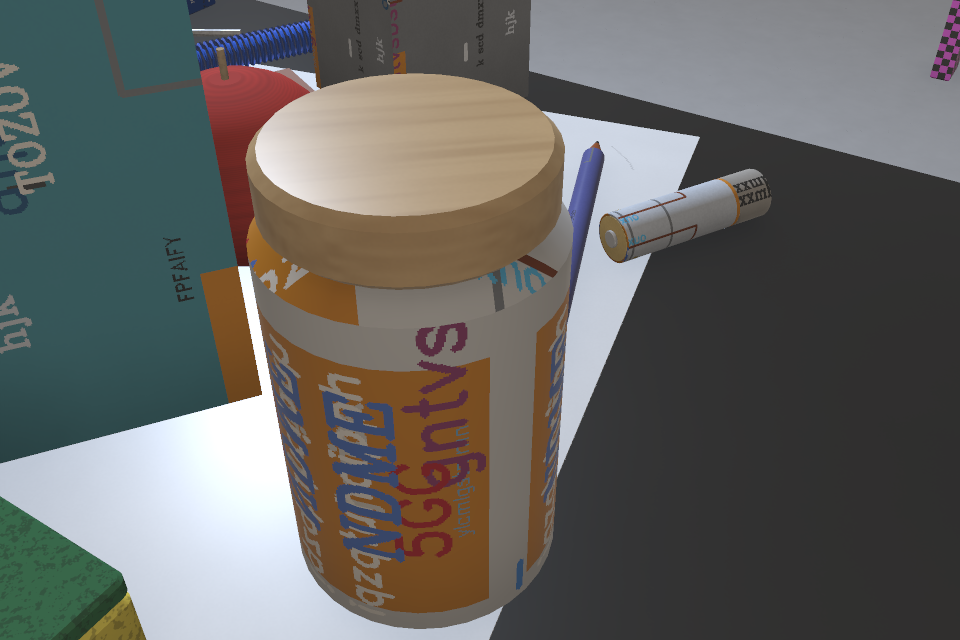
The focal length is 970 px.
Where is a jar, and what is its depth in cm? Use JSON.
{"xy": [415, 337], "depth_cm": 17.0}
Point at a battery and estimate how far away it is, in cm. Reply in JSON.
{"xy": [684, 215], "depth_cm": 34.4}
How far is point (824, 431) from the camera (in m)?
0.282
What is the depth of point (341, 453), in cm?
19.2
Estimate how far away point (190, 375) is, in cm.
27.9
